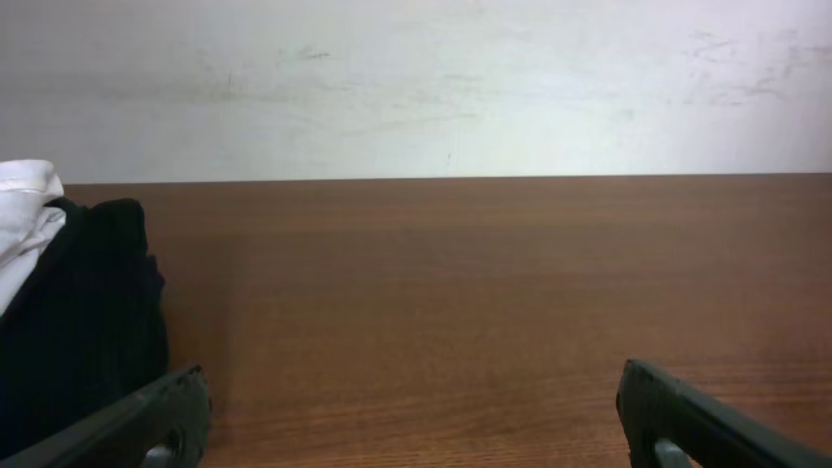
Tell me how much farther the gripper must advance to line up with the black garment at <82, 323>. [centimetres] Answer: 13.4
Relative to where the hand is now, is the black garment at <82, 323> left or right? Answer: left
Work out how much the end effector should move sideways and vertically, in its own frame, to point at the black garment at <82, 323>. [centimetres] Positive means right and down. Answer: [-20.5, 8.9]
